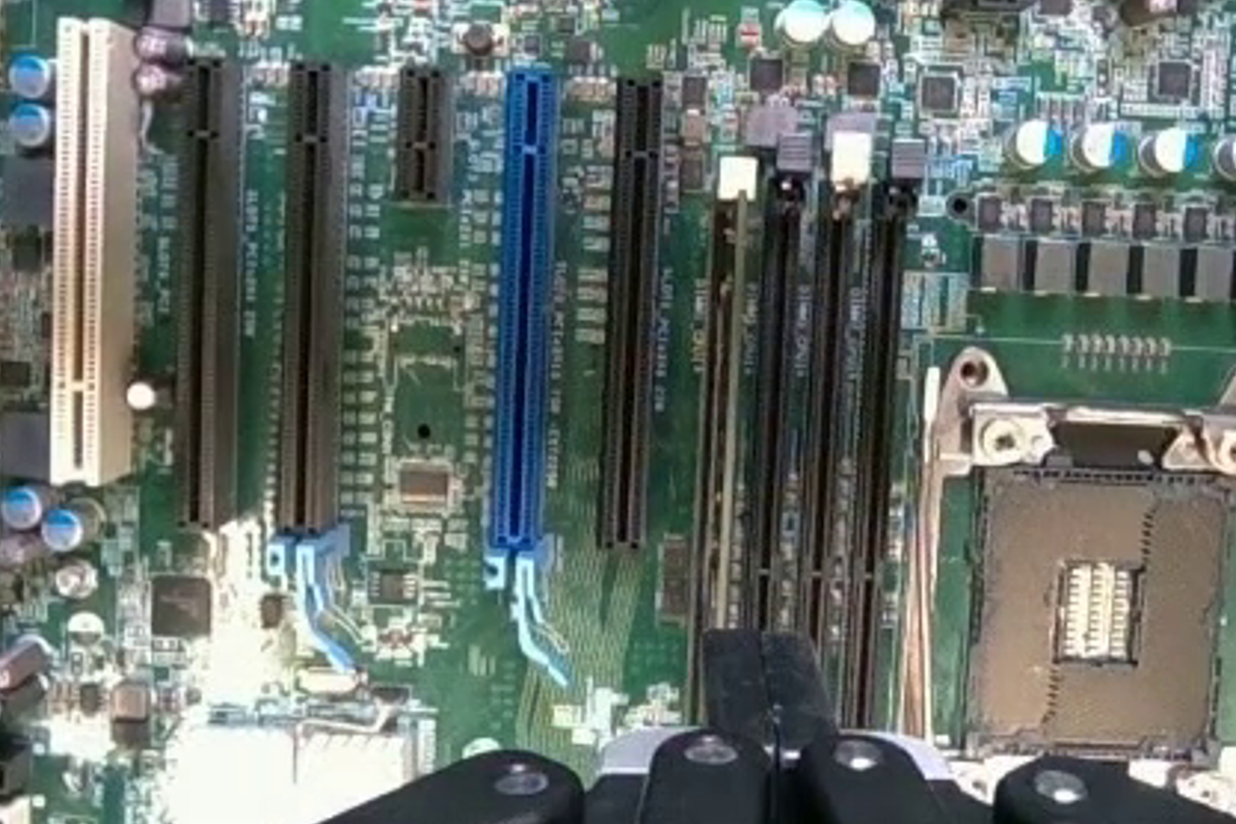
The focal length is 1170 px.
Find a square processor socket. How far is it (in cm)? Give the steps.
Pixel: (1101, 564)
Endpoints: (980, 606), (1217, 624)
Span in the image = √((1217 − 980)² + (624 − 606)²) = 238 px
Physical span ≈ 4.8 cm
Depth = focal length × physical span / span in the image = 1170 × 4.8 / 238 = 23.6 cm
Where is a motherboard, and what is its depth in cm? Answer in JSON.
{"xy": [535, 274], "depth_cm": 22.1}
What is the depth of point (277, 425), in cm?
22.6
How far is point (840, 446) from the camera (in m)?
0.226
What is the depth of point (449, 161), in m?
0.221
